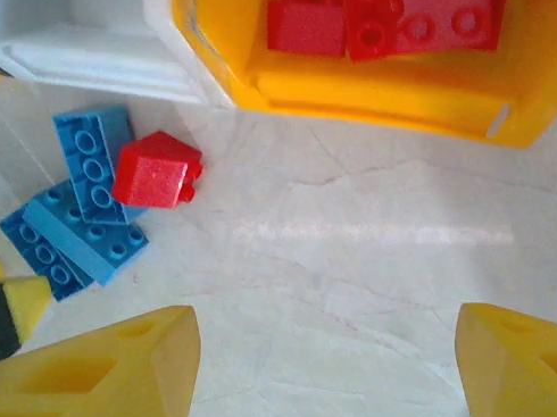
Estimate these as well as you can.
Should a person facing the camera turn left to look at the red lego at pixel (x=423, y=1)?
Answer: Yes
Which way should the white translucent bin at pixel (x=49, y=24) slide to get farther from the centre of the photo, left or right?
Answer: Left
